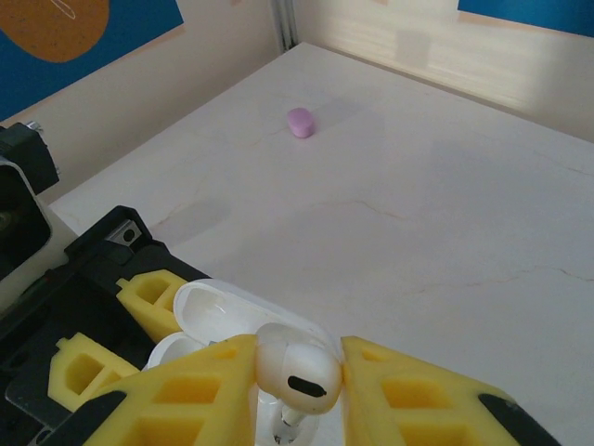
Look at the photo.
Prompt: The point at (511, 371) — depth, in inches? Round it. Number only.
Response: 14

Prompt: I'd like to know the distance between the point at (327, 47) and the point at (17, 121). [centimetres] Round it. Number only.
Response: 61

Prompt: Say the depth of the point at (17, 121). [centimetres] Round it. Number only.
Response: 57

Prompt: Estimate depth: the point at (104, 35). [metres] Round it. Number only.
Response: 0.60

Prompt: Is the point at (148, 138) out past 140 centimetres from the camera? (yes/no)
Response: No

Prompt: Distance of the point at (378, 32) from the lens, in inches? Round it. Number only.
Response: 27

